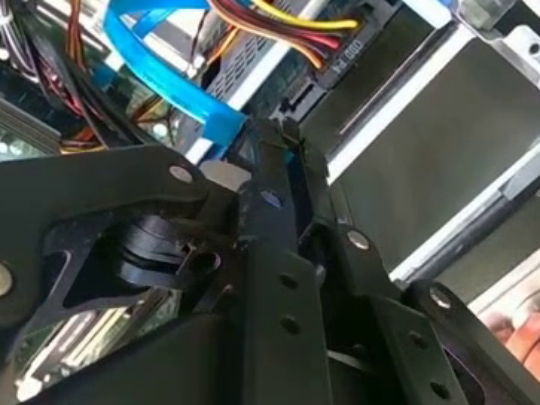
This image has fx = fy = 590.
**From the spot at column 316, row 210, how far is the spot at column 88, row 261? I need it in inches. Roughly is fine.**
approx. 2 inches

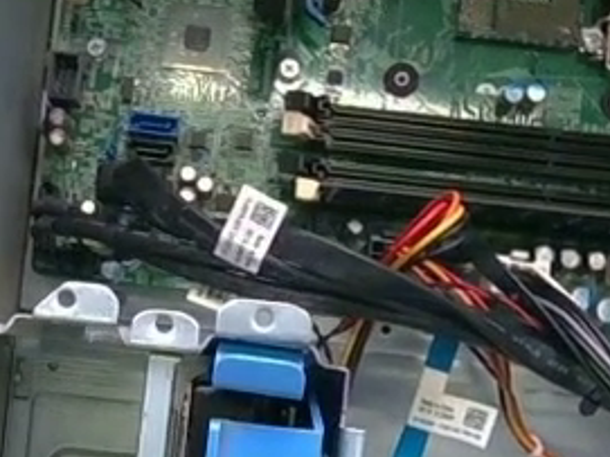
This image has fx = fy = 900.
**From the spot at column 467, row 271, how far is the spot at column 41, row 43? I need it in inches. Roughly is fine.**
approx. 6 inches

